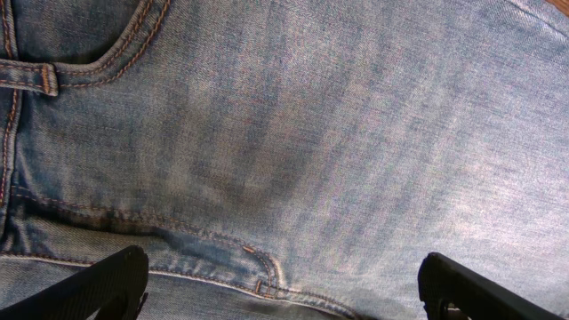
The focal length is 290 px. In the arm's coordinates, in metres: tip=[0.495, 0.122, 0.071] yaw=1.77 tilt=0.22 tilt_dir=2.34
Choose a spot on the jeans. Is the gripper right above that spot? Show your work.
Jeans: pixel (297, 141)
Going straight down, the gripper lands at: (261, 176)
Error right in the image ≈ 0.020 m
Error up in the image ≈ 0.019 m
Image right, in the arm's axes = (cos(yaw), sin(yaw)) = (cos(1.77), sin(1.77)) = (-0.198, 0.980)
Image up, in the arm's axes = (-sin(yaw), cos(yaw)) = (-0.980, -0.198)
Move = error right × image right + error up × image up = 0.020 × (-0.198, 0.980) + 0.019 × (-0.980, -0.198) = (-0.023, 0.016) m
New position = tip + move = (0.495, 0.122) + (-0.023, 0.016) = (0.472, 0.138) m
Distance to move = √((-0.023)² + 0.016²) = 0.028 m
Lined up (within 0.02 m)? 0.028 ≥ 0.02, so no
